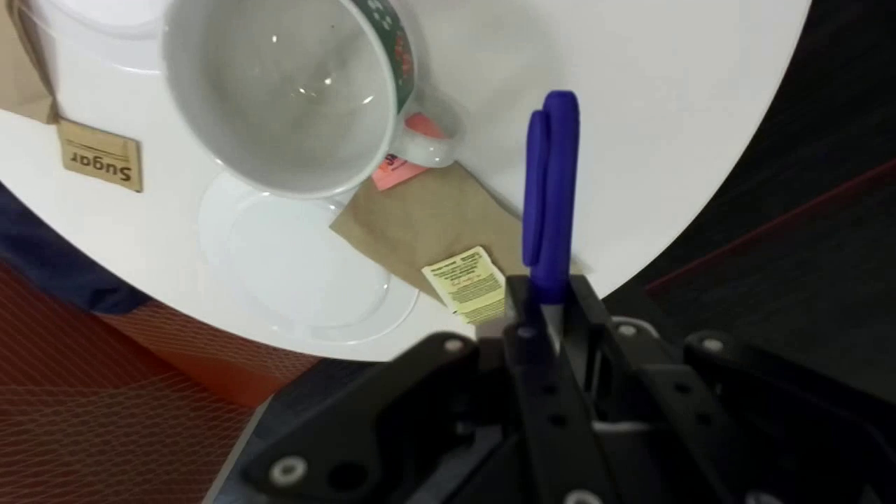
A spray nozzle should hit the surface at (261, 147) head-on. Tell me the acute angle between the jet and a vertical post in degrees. 86
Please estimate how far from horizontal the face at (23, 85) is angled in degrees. 8
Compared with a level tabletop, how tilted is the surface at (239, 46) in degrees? 72
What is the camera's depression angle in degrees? 54
